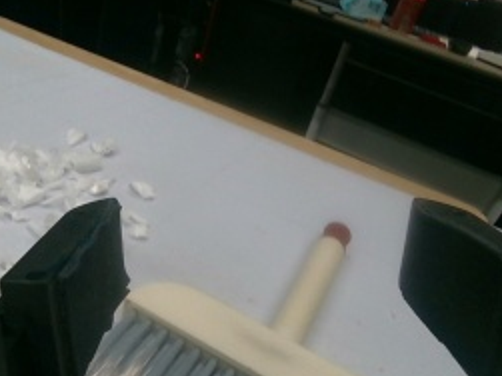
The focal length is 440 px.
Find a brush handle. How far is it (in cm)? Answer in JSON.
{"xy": [319, 269], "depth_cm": 31.1}
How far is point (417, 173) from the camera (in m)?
1.68
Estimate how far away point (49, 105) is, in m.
0.43
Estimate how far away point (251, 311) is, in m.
0.27
